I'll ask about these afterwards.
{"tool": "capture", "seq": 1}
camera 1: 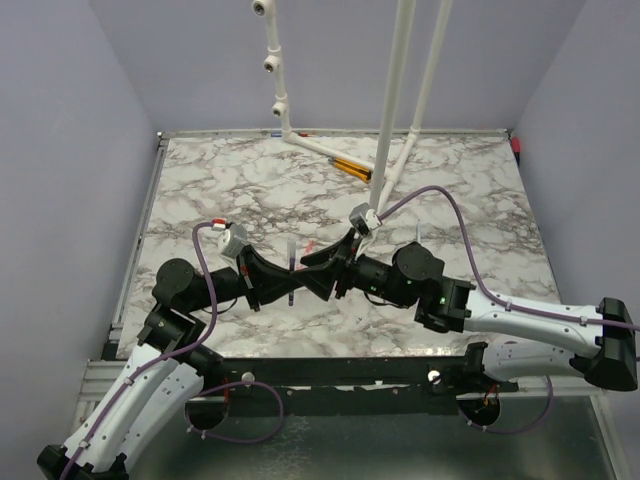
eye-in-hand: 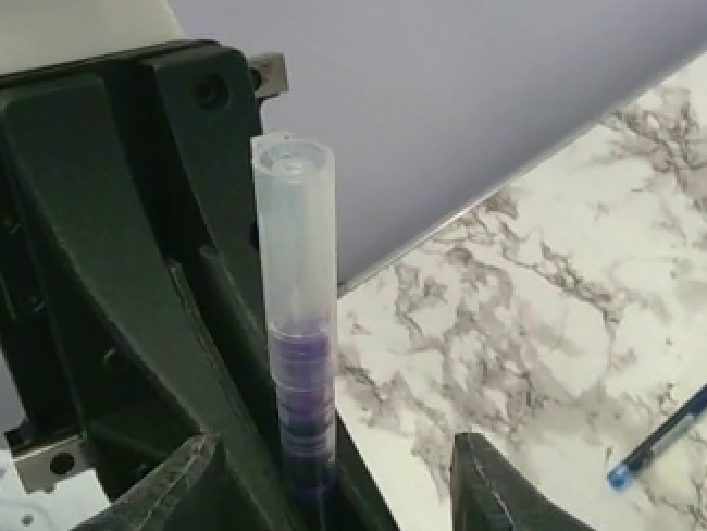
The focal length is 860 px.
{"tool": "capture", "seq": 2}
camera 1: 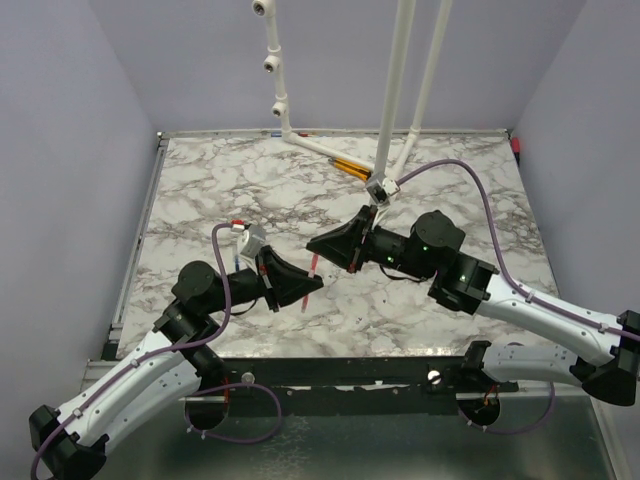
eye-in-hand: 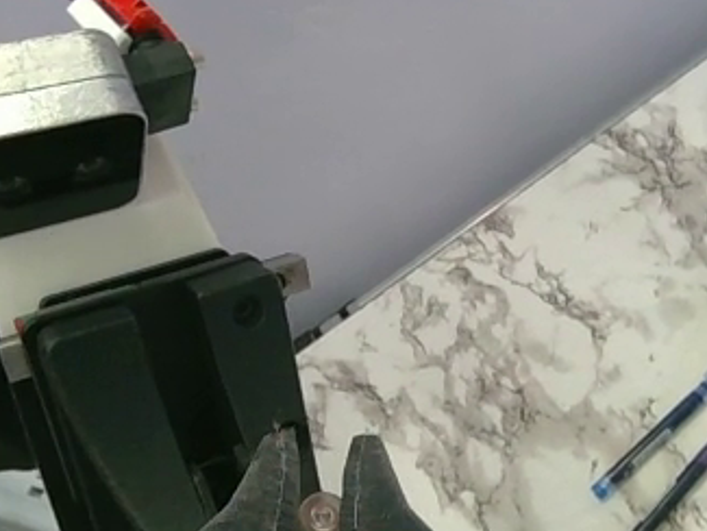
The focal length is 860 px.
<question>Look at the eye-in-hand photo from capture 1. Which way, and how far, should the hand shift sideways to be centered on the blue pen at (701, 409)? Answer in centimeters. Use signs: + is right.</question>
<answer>19.1</answer>
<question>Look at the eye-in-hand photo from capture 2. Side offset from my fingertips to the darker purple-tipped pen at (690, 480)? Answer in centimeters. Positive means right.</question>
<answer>18.9</answer>
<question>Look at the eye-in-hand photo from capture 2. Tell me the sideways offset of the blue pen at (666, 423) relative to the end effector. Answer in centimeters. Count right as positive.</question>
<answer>18.5</answer>
